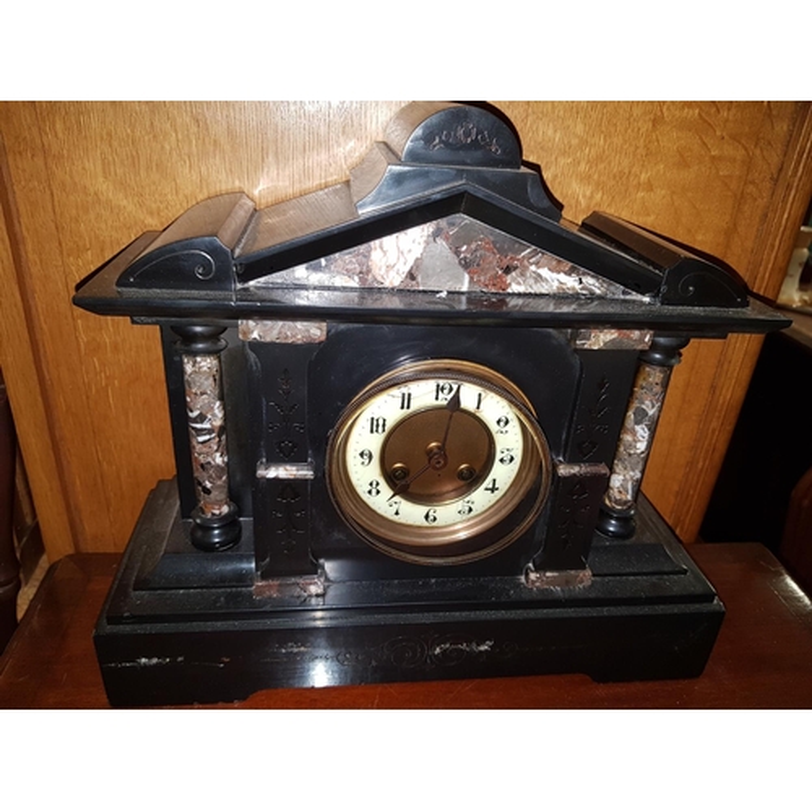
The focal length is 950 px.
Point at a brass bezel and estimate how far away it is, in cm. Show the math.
Pixel: (463, 530)
Opposite edges: (333, 499), (549, 453)
Size in pixels = √((549 - 333)² + (499 - 453)²) = 221 px
Physical size ≈ 14.1 cm
Distance from the camera = focal length · physical size / size in pixels = 950 · 14.1 / 221 = 60.6 cm
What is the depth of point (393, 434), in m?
0.587
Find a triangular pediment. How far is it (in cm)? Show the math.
Pixel: (450, 265)
Opposite edges: (252, 281), (645, 298)
Size in pixels = √((645 - 252)² + (298 - 281)²) = 393 px
Physical size ≈ 22.3 cm
Distance from the camera = focal length · physical size / size in pixels = 950 · 22.3 / 393 = 53.9 cm
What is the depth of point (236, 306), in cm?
52.2
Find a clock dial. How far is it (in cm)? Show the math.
Pixel: (439, 462)
Opposite edges: (328, 473), (548, 452)
Size in pixels = √((548 - 328)² + (473 - 452)²) = 221 px
Physical size ≈ 13.8 cm
Distance from the camera = focal length · physical size / size in pixels = 950 · 13.8 / 221 = 59.3 cm
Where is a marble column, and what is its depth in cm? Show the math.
Pixel: (208, 437)
Opposite edges: (198, 325), (216, 549)
Size in pixels = √((216 - 198)² + (549 - 325)²) = 225 px
Physical size ≈ 13.9 cm
Distance from the camera = focal length · physical size / size in pixels = 950 · 13.9 / 225 = 58.7 cm
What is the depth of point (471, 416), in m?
0.587
